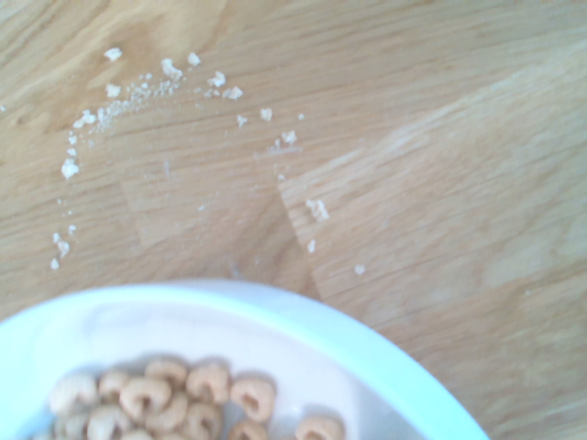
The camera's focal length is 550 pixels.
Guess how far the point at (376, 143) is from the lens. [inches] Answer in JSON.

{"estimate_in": 6.2}

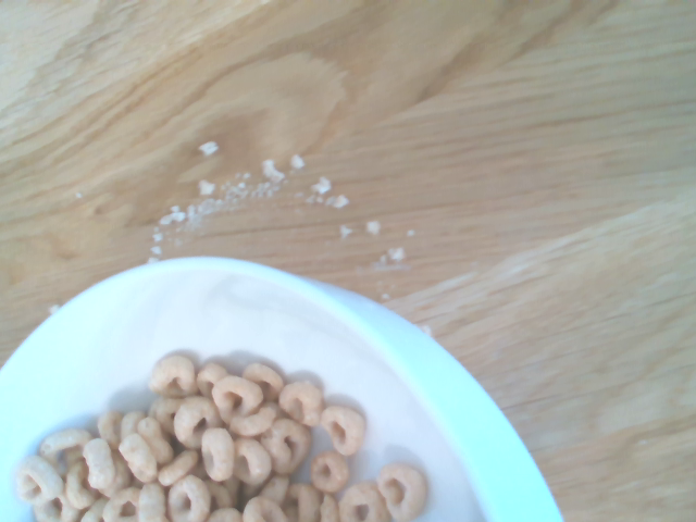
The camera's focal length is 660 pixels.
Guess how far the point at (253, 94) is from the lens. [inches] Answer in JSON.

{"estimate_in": 8.0}

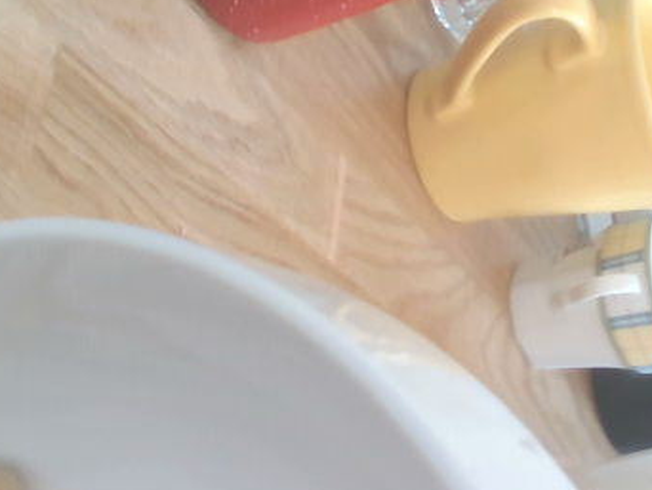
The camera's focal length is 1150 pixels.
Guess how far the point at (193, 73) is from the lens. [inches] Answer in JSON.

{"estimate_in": 15.3}

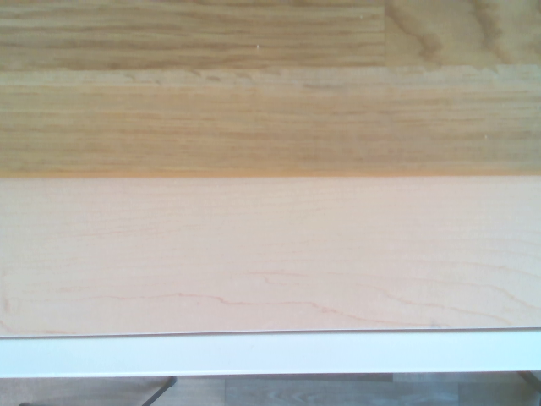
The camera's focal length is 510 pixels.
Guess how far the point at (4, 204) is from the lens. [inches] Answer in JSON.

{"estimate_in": 9.6}

